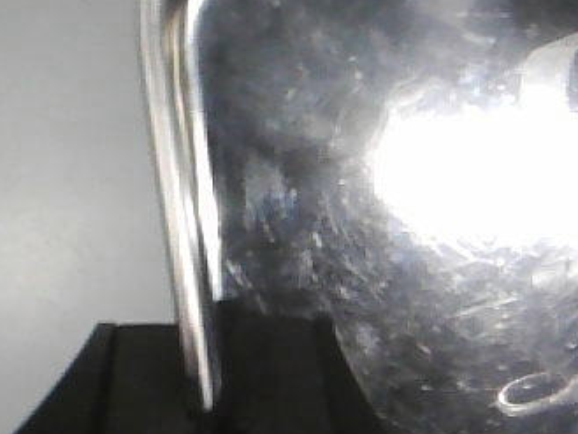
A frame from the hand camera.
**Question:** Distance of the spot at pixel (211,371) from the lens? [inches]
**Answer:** That's 3.9 in.

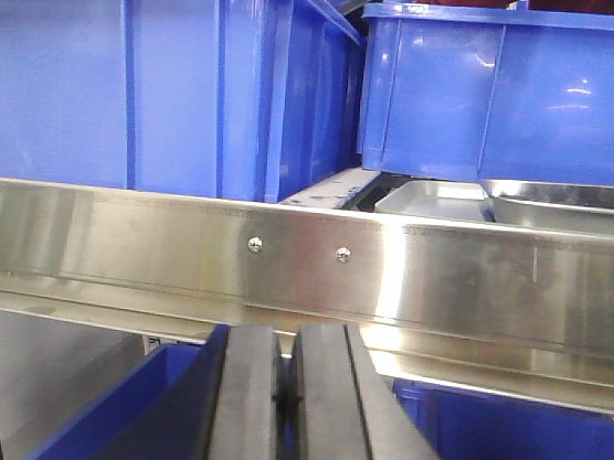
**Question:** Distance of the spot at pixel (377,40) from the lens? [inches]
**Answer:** That's 22.4 in.

